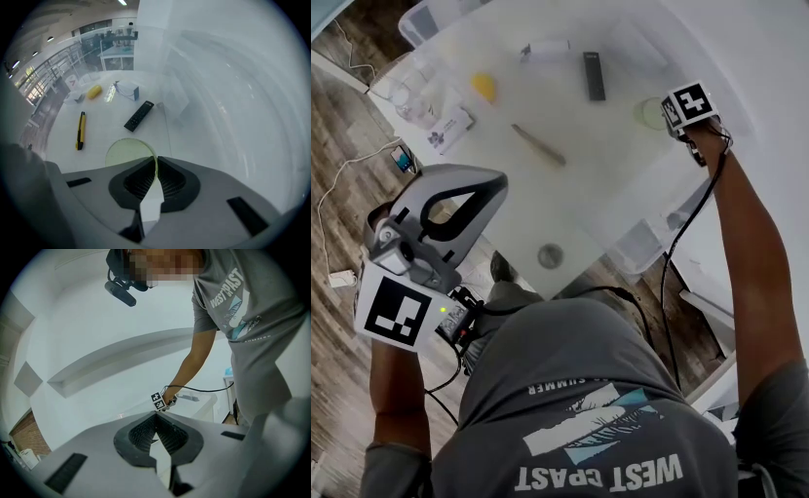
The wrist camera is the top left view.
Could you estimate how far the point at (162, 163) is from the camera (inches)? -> It's about 3.6 in away.
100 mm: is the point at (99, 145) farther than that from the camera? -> Yes.
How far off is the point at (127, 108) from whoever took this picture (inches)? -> Somewhere near 11.7 in.
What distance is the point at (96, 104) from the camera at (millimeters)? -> Close to 280 mm.
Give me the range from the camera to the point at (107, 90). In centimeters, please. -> Approximately 32.6 cm.
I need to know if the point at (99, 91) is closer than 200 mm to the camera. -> No.
